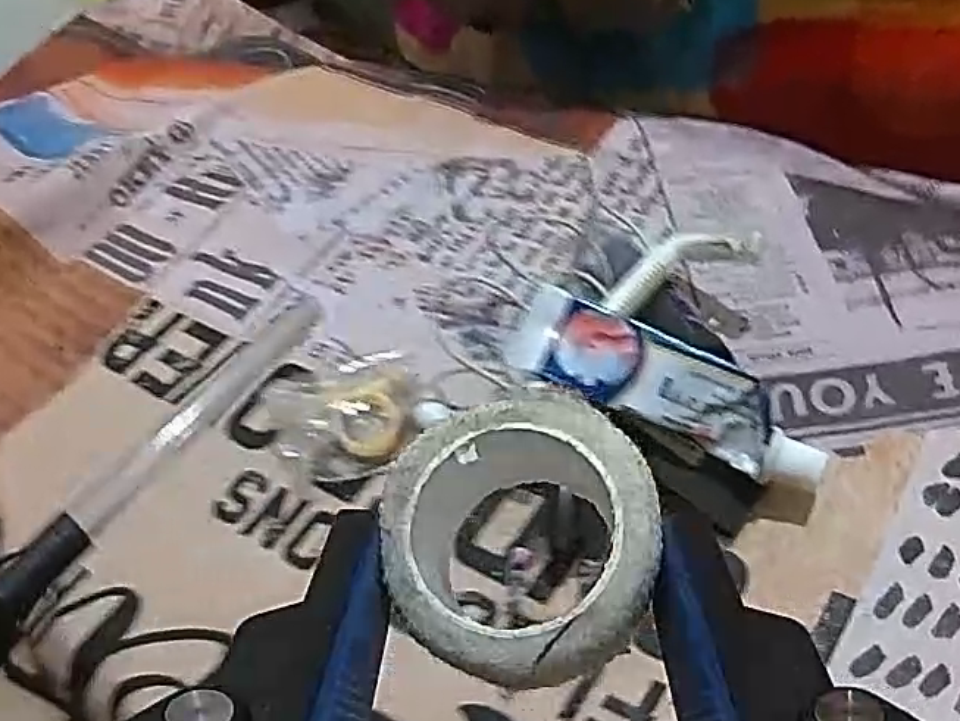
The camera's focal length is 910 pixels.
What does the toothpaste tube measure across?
about 2.7 cm
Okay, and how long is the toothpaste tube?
about 10.2 cm
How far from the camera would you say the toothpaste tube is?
about 27.4 cm
